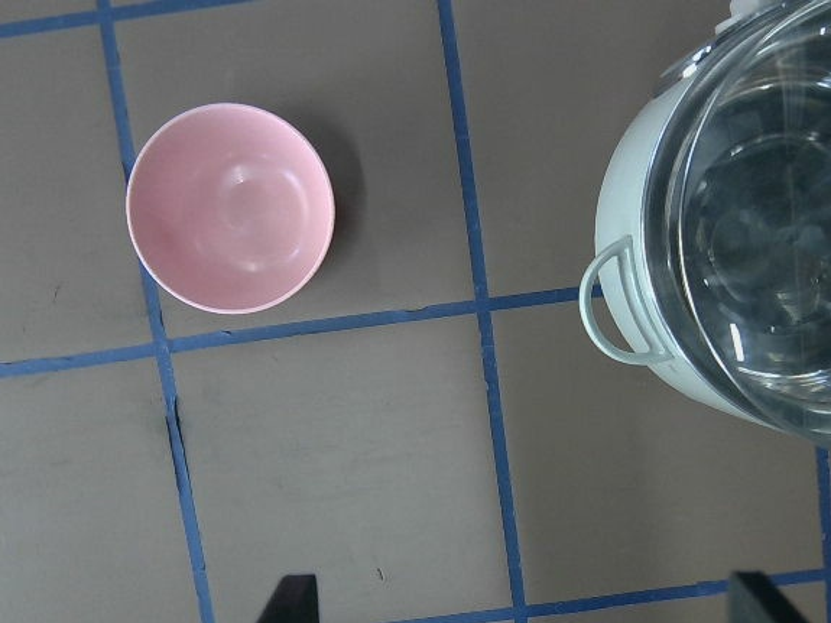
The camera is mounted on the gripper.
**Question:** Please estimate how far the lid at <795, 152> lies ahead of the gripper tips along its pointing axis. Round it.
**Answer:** I'd say 29 centimeters.

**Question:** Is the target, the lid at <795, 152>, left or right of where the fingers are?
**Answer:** From what I can see, right.

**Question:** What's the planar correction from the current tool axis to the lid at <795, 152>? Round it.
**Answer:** Move 20 centimeters to the right and 16 centimeters up.

